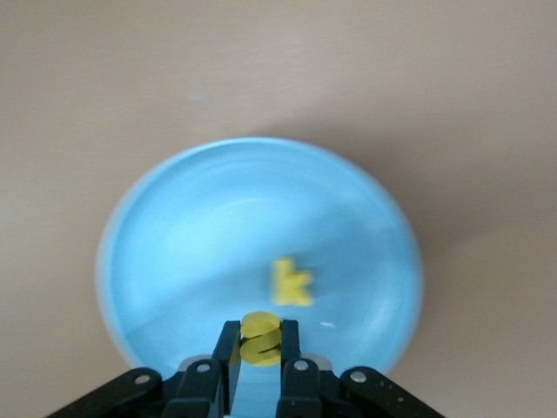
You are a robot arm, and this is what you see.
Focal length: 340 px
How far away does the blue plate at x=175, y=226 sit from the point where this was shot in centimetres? roughly 22.1 centimetres
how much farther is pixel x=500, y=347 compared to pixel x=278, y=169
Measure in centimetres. roughly 4.2 centimetres
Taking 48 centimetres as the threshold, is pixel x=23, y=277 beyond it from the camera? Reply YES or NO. NO
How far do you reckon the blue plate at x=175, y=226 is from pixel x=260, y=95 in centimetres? roughly 10.0 centimetres
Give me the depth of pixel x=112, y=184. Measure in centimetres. roughly 22.4 centimetres
